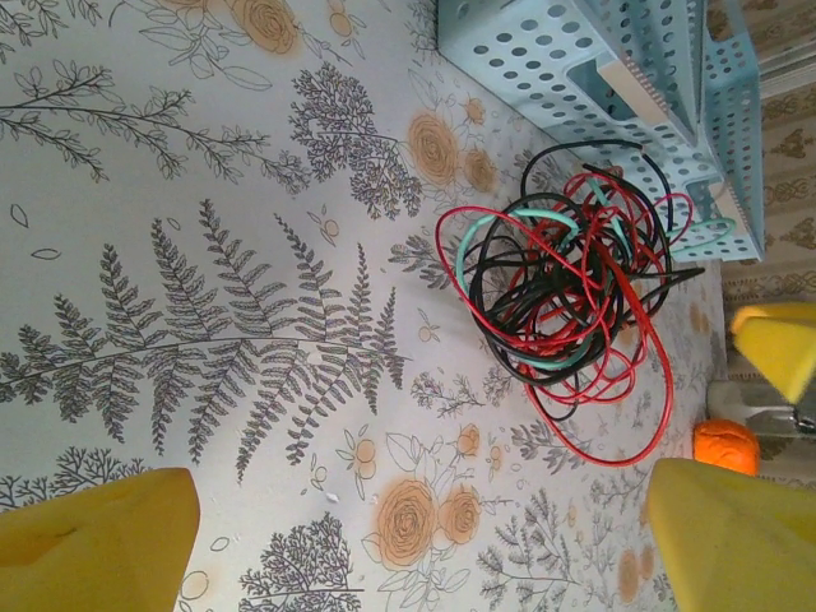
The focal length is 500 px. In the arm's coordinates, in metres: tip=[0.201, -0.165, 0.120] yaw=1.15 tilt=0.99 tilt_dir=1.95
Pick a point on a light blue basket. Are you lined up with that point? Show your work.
Light blue basket: at (635, 70)
Where the gripper would land if it went straight down: (189, 453)
Offset right in the picture ~ 0.192 m
Offset up in the picture ~ 0.197 m
Picture right, in the arm's axes = (cos(yaw), sin(yaw)) = (cos(1.15), sin(1.15)) = (0.408, 0.913)
Picture up, in the arm's axes = (-sin(yaw), cos(yaw)) = (-0.913, 0.408)
Move = offset right * picture right + offset up * picture up = 0.192 * (0.408, 0.913) + 0.197 * (-0.913, 0.408) = (-0.102, 0.256) m
Goal = tip + move = (0.201, -0.165) + (-0.102, 0.256) = (0.099, 0.091) m
Distance to move = sqrt((-0.102)**2 + 0.256**2) = 0.276 m
Lined up (within 0.02 m)? 0.276 >= 0.02, so no
